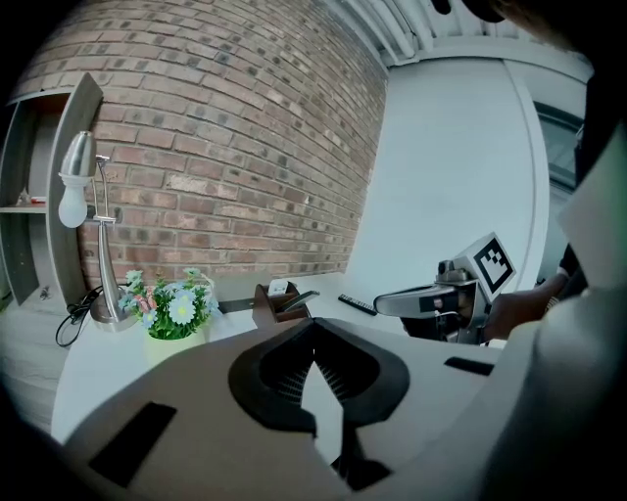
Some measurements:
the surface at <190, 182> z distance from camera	36 centimetres.
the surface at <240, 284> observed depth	49 centimetres.
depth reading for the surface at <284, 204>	62 centimetres.
